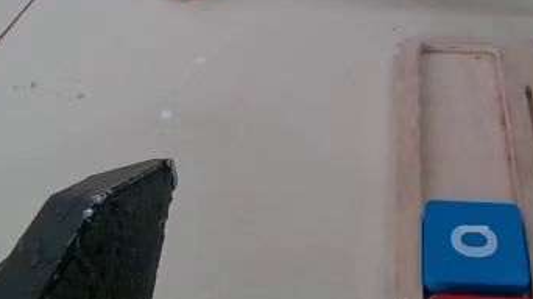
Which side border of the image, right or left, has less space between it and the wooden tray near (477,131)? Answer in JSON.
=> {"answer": "right"}
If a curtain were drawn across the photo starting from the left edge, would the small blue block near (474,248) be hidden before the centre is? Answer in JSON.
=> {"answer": "no"}
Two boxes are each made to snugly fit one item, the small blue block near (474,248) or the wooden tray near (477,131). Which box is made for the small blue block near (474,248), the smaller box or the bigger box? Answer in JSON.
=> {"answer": "the smaller box"}
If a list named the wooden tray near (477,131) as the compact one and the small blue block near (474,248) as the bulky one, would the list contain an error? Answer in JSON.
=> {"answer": "yes"}
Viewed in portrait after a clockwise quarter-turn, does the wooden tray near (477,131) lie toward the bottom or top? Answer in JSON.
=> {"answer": "bottom"}
